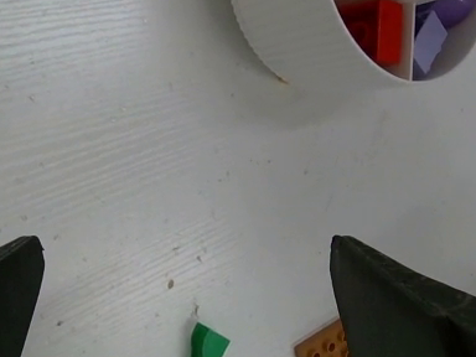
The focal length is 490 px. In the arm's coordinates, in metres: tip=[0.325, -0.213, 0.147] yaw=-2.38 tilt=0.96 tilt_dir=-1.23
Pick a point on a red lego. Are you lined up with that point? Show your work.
Red lego: at (373, 20)
Where the gripper would land, going straight down: (67, 214)
Error right in the image: about 0.138 m
Error up in the image: about 0.102 m
Image right, in the arm's axes = (cos(yaw), sin(yaw)) = (cos(-2.38), sin(-2.38)) = (-0.724, -0.690)
Image up, in the arm's axes = (-sin(yaw), cos(yaw)) = (0.690, -0.724)
Move = error right * image right + error up * image up = 0.138 * (-0.724, -0.690) + 0.102 * (0.690, -0.724) = (-0.030, -0.169) m
Goal = tip + move = (0.325, -0.213) + (-0.030, -0.169) = (0.295, -0.382) m
Length of the move = sqrt((-0.030)^2 + (-0.169)^2) = 0.172 m
Lined up (within 0.02 m)? 0.172 >= 0.02, so no
